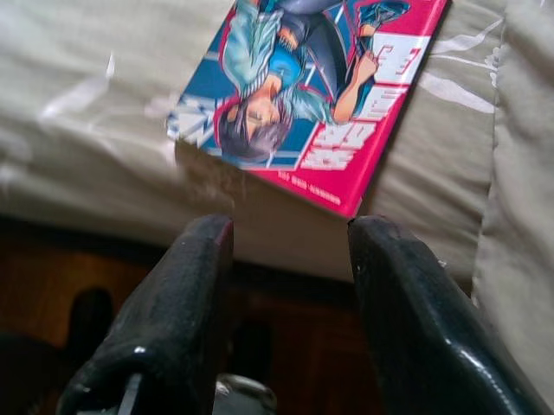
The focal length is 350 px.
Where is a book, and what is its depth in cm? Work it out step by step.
Location: (293, 97)
Opposite edges: (218, 31), (400, 110)
Span in the image = √((400 − 218)² + (110 − 31)²) = 198 px
Real span ≈ 14.5 cm
Depth = focal length × real span / span in the image = 350 × 14.5 / 198 = 25.6 cm
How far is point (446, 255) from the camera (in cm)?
24.2
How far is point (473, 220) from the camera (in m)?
0.23
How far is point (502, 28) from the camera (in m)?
0.25
